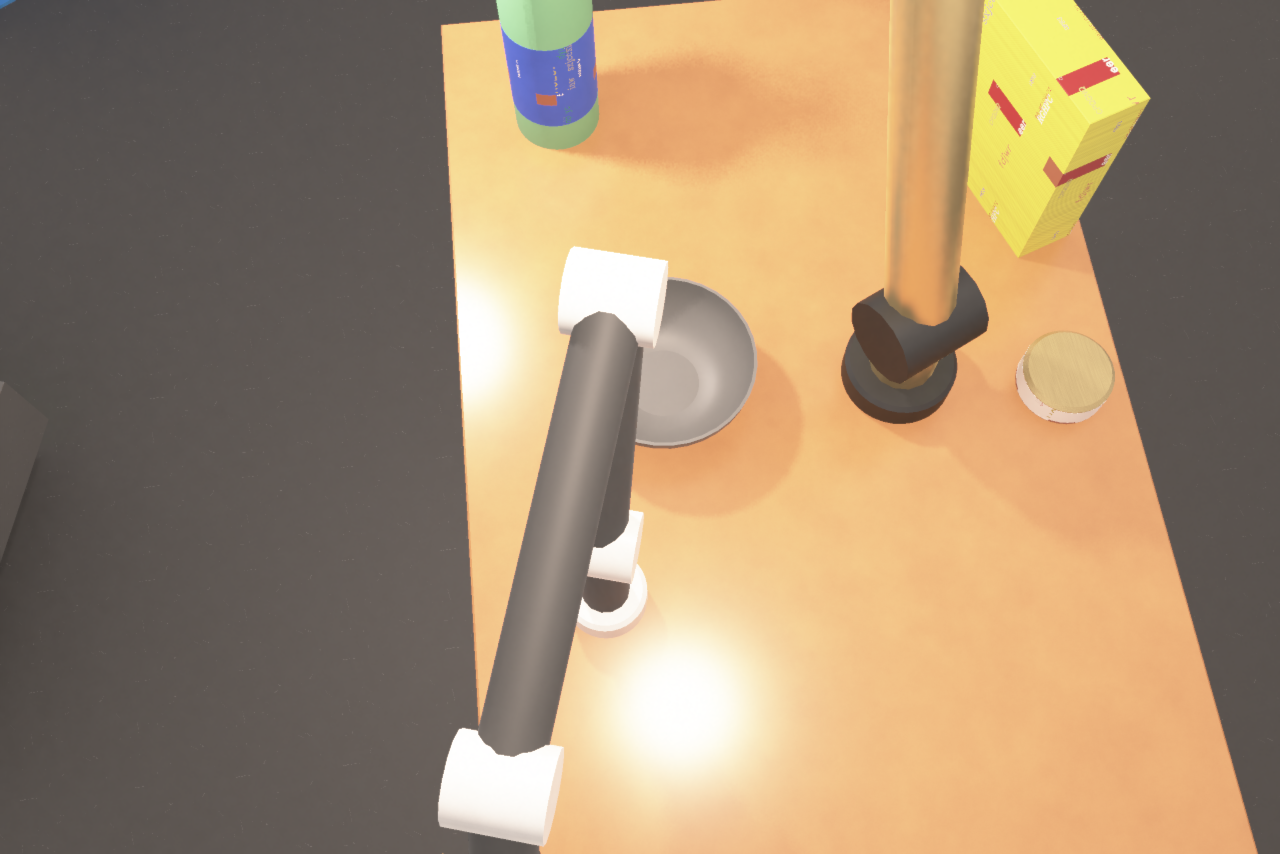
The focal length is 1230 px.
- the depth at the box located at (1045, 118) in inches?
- 42.6 inches
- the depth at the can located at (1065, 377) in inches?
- 44.8 inches
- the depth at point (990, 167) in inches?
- 47.4 inches
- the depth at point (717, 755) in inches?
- 41.1 inches
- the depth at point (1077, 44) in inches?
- 41.6 inches
